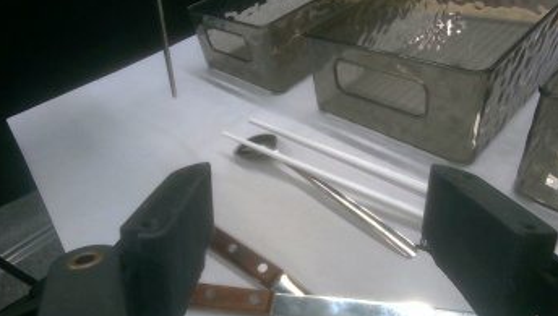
depth of the surface at column 493, row 117 relative to the surface at column 406, row 279, how much more
A: 9 centimetres B: 18 centimetres C: 5 centimetres
C
depth of the surface at column 344, row 75 relative to the surface at column 412, row 245, how much more
A: 9 centimetres B: 5 centimetres
A
depth of the surface at column 4, row 54 relative to the surface at column 179, row 153, how much more
A: 45 centimetres B: 74 centimetres C: 119 centimetres D: 28 centimetres
B
Between the surface at column 179, row 153 and the surface at column 406, row 279, how far is it?
A: 43 centimetres B: 7 centimetres C: 12 centimetres D: 23 centimetres
D
How far are the surface at column 493, row 117 and the surface at column 344, row 75 from each other?
A: 12 centimetres B: 25 centimetres
A
